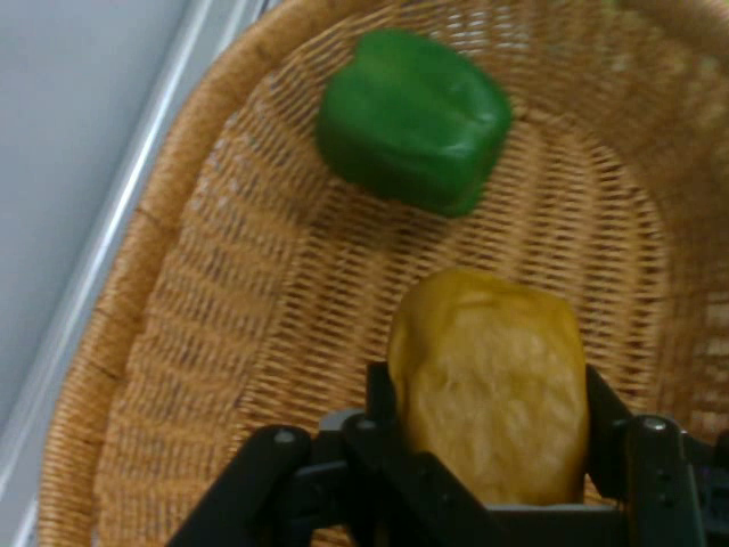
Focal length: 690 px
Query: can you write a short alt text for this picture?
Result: a black gripper holds a wrinkled yellow item above a basket with a green pepper in it.
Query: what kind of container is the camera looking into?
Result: a woven wicker-style basket
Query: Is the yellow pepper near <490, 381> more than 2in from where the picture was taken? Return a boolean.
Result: true
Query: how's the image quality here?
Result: it's a bit soft and grainy, but the main objects are still easy to make out.
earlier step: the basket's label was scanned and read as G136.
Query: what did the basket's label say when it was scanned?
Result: it read G136
